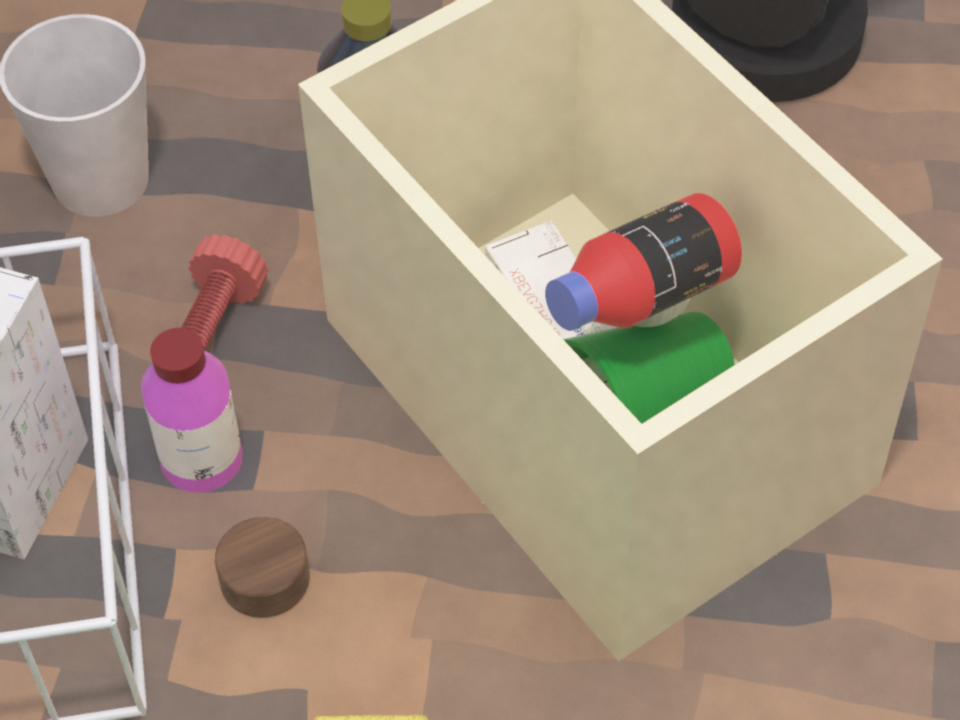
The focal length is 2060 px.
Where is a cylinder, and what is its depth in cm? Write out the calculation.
Position in the image: (262, 567)
Endpoints: (252, 518), (272, 616)
Apparent size = √((272 − 252)² + (616 − 518)²) = 100 px
Actual size ≈ 5.8 cm
Depth = focal length × actual size / apparent size = 2060 × 5.8 / 100 = 119.5 cm
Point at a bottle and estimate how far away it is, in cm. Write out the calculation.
Position in the image: (191, 413)
Endpoints: (149, 419), (231, 399)
Apparent size = √((231 − 149)² + (419 − 399)²) = 84 px
Actual size ≈ 4.8 cm
Depth = focal length × actual size / apparent size = 2060 × 4.8 / 84 = 117.7 cm
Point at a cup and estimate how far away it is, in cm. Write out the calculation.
Position in the image: (82, 83)
Endpoints: (71, 15), (77, 213)
Apparent size = √((77 − 71)² + (213 − 15)²) = 198 px
Actual size ≈ 13.0 cm
Depth = focal length × actual size / apparent size = 2060 × 13.0 / 198 = 135.3 cm
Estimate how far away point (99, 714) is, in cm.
115.0
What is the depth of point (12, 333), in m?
1.116
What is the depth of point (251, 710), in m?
1.158
